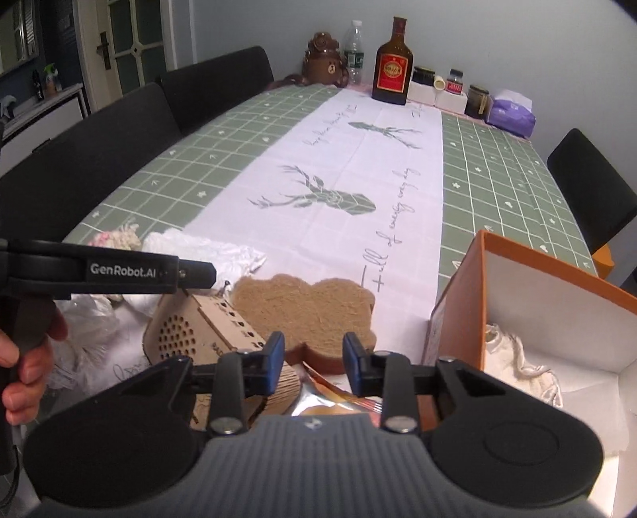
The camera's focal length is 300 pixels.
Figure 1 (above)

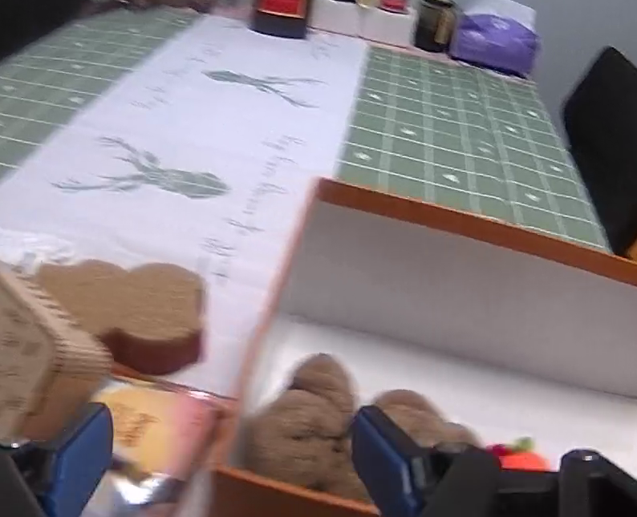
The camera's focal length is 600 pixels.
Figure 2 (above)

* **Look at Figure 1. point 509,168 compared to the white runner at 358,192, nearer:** the white runner at 358,192
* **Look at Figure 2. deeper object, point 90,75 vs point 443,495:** point 90,75
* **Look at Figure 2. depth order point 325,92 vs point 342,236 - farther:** point 325,92
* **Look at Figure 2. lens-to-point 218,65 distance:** 80.9 cm
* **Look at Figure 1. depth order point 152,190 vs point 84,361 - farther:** point 152,190
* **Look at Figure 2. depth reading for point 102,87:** 69.5 cm
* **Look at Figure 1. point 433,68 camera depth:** 71.0 cm
